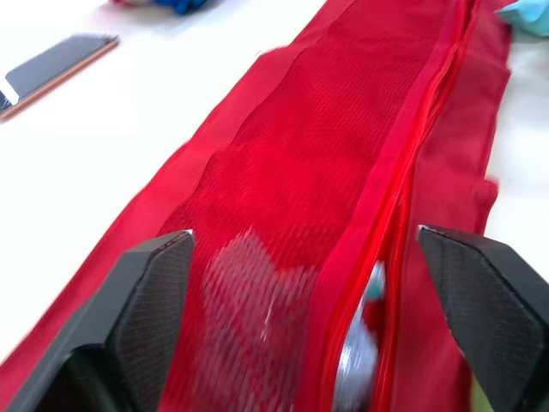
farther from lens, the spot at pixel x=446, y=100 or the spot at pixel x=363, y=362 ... the spot at pixel x=446, y=100
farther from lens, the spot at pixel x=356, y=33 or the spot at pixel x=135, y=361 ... the spot at pixel x=356, y=33
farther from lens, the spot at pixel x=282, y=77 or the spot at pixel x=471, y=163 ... the spot at pixel x=282, y=77
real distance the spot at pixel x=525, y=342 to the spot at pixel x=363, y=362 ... 57 millimetres
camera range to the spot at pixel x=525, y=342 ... 60 millimetres
